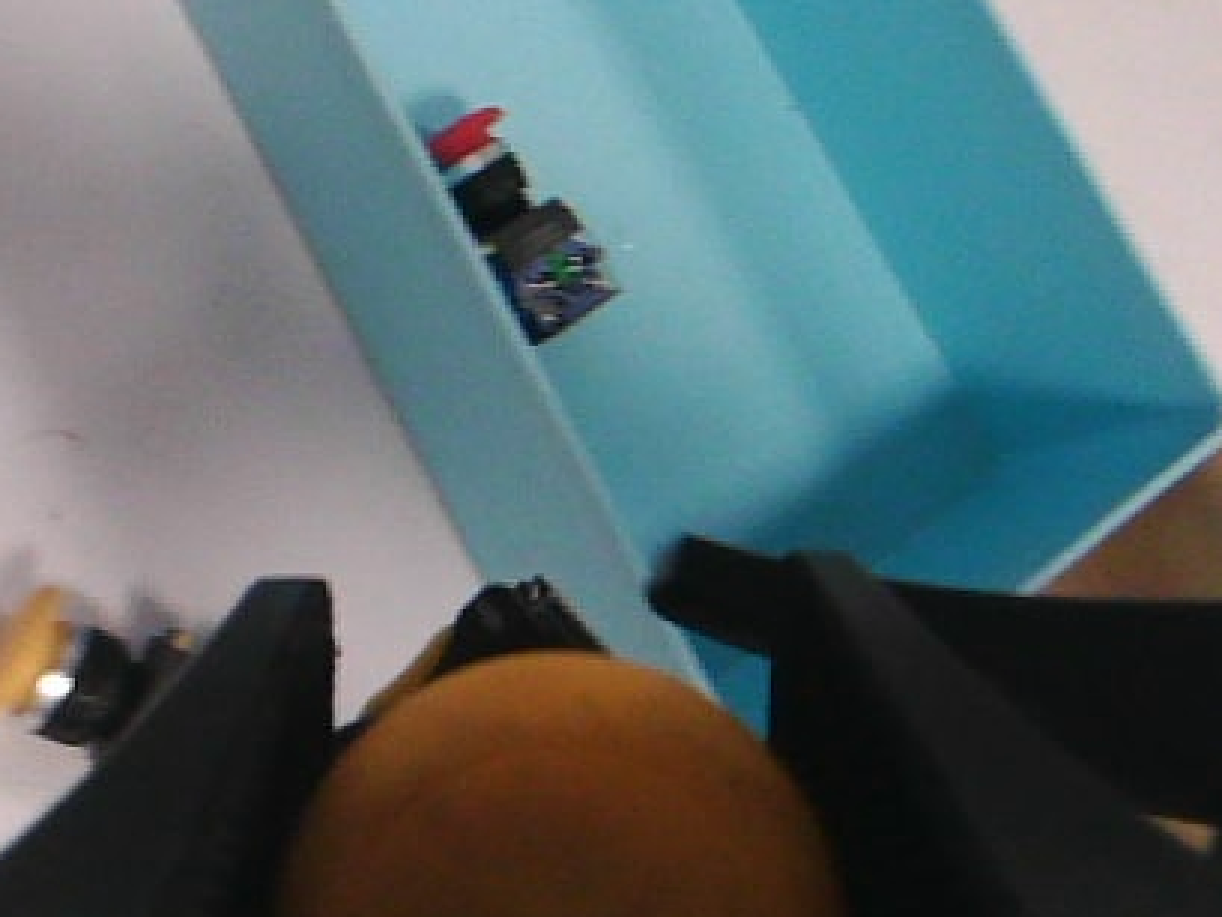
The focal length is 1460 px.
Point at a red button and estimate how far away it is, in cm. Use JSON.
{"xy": [509, 213], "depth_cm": 50.4}
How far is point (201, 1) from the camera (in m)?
0.483
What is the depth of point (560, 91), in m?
0.550
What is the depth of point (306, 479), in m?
0.461
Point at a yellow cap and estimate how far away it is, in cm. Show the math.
Location: (554, 849)
Opposite edges: (294, 839), (826, 839)
Apparent size = 826 - 294 = 532 px
Real size: about 3.3 cm
Distance = focal length * real size / apparent size = 1460 * 3.3 / 532 = 9.1 cm
